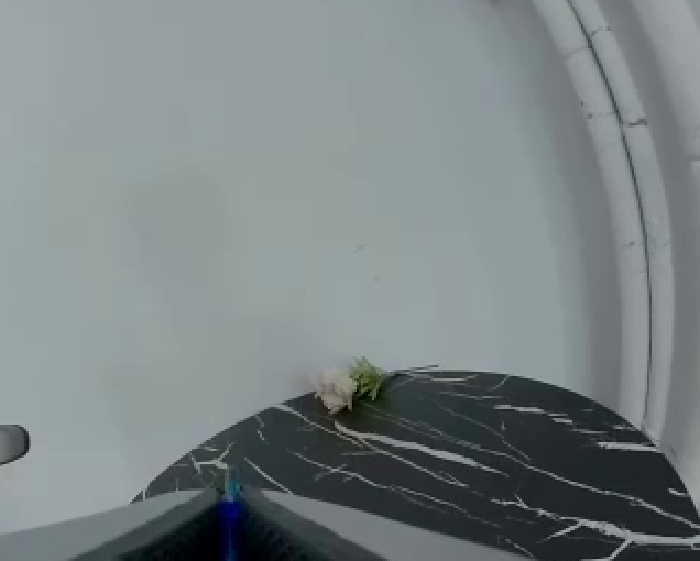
Please identify which of the surface at column 392, row 500 and the surface at column 485, row 370 is nearest the camera. -> The surface at column 392, row 500.
For this image, determine the depth of the surface at column 190, row 284. -> 69.8cm.
Compute the depth of the surface at column 36, row 243 in camera coordinates. -> 57.9cm.
Report the depth value at the surface at column 58, row 258. -> 59.9cm.
